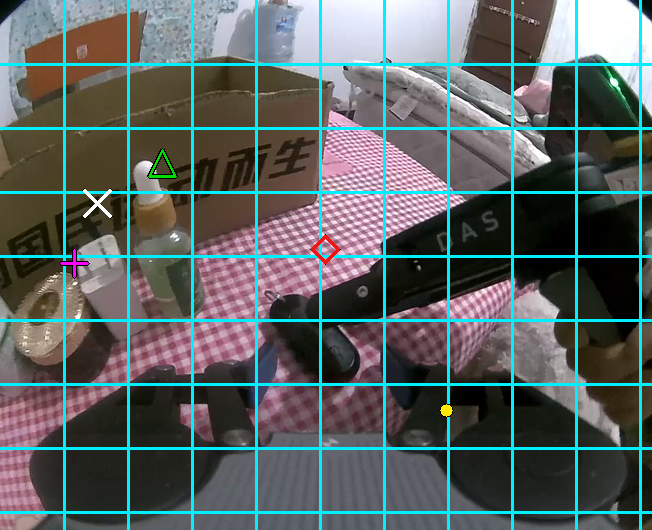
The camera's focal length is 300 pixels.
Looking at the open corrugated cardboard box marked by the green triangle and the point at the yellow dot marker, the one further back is the open corrugated cardboard box marked by the green triangle.
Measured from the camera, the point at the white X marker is 5 inches away.
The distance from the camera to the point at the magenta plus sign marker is 6 inches.
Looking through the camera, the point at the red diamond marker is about 9 inches away.
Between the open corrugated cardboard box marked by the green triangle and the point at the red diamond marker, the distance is 5 inches.
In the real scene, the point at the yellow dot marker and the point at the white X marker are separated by 8 inches, point to point.
